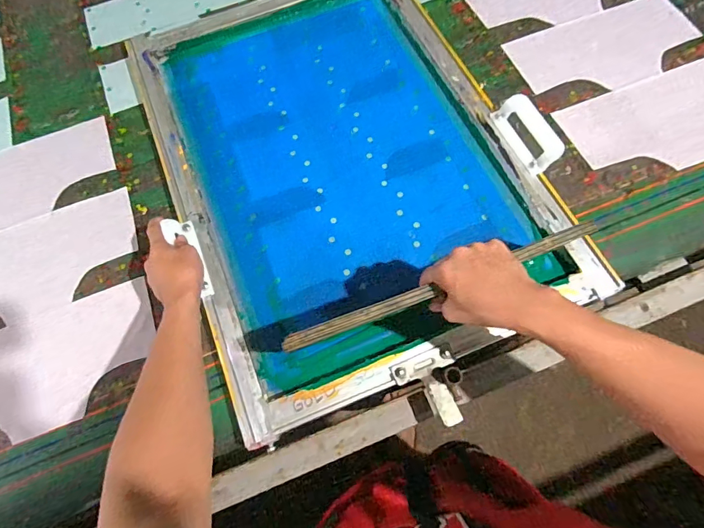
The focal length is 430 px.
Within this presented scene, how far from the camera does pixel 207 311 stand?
58.4 centimetres

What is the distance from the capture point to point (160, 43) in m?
0.759

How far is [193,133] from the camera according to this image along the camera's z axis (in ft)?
2.272

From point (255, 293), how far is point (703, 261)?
2.086ft

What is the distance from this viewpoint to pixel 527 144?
26.06 inches

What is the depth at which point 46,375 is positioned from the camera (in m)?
0.580

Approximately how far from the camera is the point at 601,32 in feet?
2.527

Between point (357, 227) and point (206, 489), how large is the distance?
0.409m

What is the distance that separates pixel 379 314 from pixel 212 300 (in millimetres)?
256

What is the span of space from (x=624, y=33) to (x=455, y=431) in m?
1.085

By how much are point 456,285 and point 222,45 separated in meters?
0.642

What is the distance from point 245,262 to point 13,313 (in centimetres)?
35.6

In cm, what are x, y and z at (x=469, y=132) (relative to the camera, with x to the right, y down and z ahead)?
(18.7, -21.3, 69.6)

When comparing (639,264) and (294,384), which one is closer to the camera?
(294,384)

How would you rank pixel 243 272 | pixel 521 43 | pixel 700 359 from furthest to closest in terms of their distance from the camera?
pixel 521 43 > pixel 243 272 > pixel 700 359

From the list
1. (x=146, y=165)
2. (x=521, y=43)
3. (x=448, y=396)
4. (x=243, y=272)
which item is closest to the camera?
(x=448, y=396)

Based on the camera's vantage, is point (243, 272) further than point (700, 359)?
Yes

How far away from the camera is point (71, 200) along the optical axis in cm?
67.3

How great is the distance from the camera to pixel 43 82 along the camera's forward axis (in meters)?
0.758

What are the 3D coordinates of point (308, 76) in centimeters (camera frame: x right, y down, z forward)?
(-8.0, -34.1, 74.9)

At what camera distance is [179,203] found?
2.089ft

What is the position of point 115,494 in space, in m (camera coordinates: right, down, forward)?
(-0.183, 0.176, 0.324)
